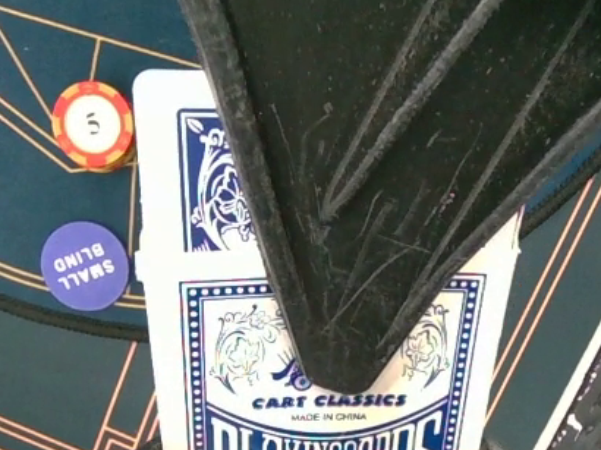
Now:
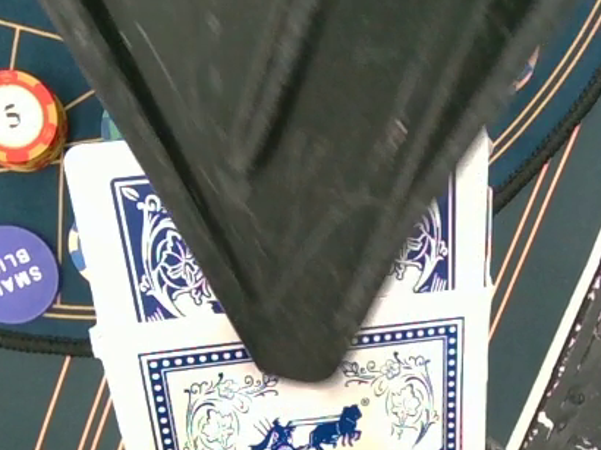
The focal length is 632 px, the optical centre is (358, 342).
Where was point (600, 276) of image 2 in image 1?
out of view
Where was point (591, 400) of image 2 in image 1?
out of view
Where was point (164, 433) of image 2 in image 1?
moved
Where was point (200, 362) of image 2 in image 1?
moved
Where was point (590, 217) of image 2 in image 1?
out of view
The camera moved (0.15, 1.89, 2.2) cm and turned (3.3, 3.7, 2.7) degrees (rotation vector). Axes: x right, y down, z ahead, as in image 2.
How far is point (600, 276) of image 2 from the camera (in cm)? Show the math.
Match in image 1: out of view, so can't triangulate
Estimated depth: about 32.8 cm
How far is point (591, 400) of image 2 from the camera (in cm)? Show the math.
Match in image 1: out of view, so can't triangulate
Estimated depth: about 33.7 cm
